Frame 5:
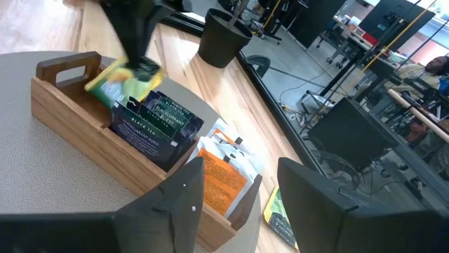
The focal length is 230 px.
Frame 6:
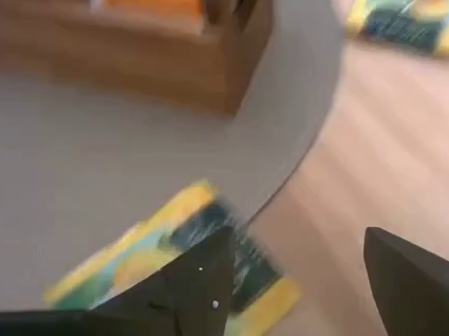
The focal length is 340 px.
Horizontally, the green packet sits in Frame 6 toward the right.
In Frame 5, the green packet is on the left.
